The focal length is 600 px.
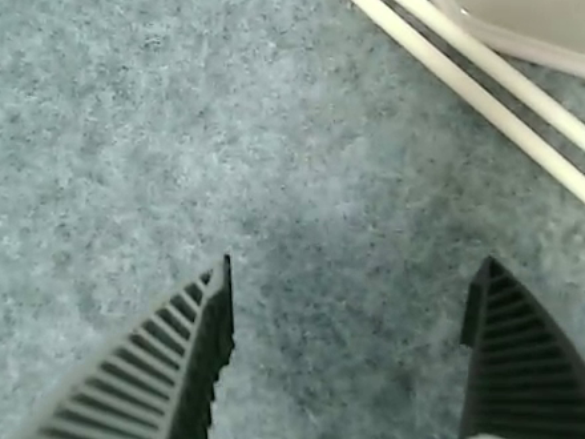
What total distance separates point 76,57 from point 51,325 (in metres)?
0.074

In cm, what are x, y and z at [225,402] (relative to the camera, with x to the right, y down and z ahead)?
(-1.7, 4.7, 15.6)

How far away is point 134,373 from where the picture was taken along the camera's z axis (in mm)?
96

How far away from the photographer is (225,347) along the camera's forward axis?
0.124 metres

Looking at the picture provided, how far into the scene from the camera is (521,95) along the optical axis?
172mm

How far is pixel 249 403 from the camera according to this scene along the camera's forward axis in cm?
15.6

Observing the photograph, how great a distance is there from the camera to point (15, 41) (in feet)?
0.553

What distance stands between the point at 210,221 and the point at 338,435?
6.5cm

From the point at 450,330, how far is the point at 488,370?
6.6 centimetres

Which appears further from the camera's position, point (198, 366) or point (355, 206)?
point (355, 206)

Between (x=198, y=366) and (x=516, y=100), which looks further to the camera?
(x=516, y=100)

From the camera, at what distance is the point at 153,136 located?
166 millimetres

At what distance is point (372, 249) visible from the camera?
16.4 cm

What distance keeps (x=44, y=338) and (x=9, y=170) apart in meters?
0.046

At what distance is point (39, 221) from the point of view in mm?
161

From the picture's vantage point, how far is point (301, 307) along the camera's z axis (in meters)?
0.160

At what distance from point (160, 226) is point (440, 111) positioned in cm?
8.5

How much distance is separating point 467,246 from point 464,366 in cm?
3.2

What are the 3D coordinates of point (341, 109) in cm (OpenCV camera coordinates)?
(1.4, -3.1, 17.0)

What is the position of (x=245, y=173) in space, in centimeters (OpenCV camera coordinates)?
(-1.3, -1.3, 16.6)
